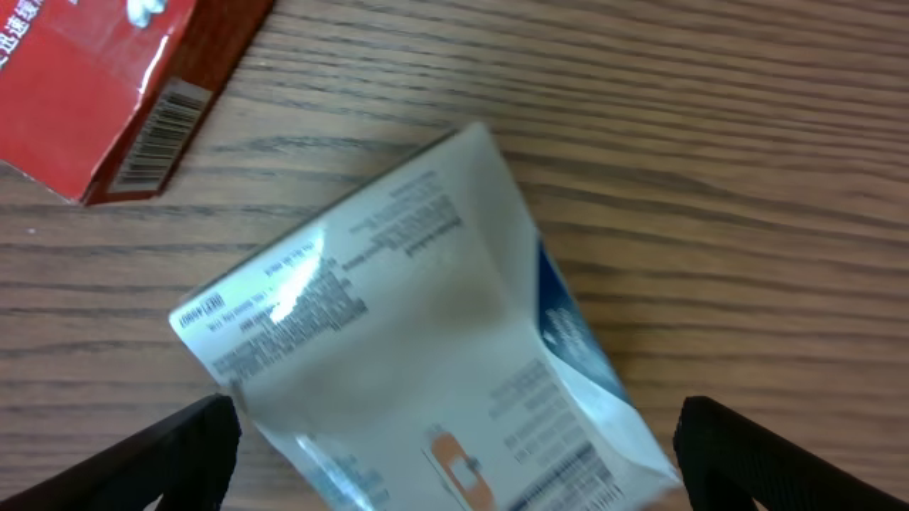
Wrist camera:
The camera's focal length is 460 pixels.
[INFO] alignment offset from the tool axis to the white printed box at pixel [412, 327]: Left 0.8 centimetres, up 1.4 centimetres.
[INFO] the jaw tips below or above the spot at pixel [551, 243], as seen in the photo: Below.
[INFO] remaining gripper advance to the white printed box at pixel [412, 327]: 1.4 centimetres.
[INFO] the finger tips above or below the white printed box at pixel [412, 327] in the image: Below.
